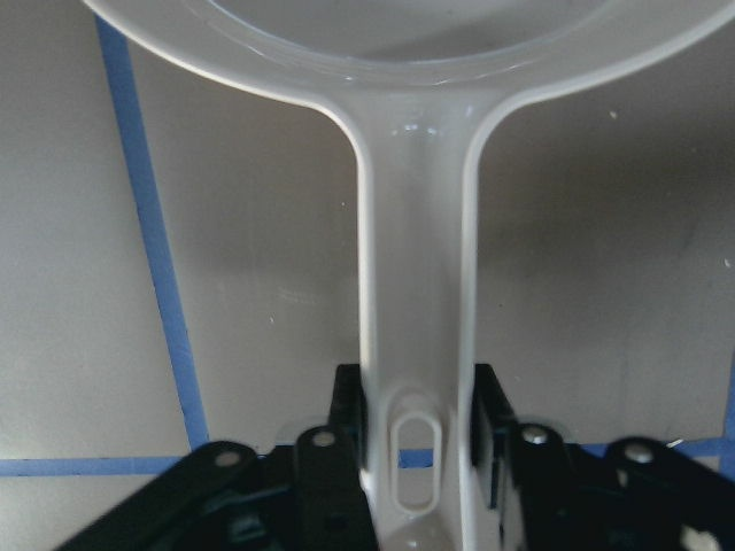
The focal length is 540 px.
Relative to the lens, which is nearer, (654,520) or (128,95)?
(654,520)

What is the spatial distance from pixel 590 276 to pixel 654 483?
0.125 meters

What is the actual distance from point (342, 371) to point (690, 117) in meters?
0.153

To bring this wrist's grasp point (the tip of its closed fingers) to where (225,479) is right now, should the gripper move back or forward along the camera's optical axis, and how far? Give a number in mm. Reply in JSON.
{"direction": "back", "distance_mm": 61}

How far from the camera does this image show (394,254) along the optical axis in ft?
0.512

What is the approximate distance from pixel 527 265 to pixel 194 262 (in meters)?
0.133

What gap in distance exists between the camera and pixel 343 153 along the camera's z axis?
0.656ft

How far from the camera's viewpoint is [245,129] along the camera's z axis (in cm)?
19.8

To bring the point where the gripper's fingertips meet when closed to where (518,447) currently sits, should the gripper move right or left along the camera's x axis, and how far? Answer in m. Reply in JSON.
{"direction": "right", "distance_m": 0.017}

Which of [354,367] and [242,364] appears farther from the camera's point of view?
[242,364]

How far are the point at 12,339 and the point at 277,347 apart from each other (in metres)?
0.116

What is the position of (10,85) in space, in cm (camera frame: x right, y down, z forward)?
(-13.5, -6.9, 19.6)

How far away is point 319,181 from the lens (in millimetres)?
203

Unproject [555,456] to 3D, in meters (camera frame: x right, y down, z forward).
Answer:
(0.034, 0.035, 0.104)

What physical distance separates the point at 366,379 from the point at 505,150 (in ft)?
0.327

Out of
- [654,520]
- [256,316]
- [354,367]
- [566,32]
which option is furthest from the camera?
[256,316]

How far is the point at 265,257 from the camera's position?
8.43 inches

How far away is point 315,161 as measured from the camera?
201 mm

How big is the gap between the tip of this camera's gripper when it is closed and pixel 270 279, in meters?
0.087

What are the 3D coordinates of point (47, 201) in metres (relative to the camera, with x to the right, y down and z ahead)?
(-0.129, -0.028, 0.210)

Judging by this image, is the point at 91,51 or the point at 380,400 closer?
the point at 380,400

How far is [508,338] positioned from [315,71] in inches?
5.02

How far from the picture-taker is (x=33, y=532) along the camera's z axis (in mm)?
266

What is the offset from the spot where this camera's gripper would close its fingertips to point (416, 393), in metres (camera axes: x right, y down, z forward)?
(0.000, -0.003, 0.000)

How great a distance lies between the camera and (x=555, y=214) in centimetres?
20.4

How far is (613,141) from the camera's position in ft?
0.639

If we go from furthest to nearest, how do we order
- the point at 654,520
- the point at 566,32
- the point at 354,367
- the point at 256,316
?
the point at 256,316
the point at 566,32
the point at 354,367
the point at 654,520
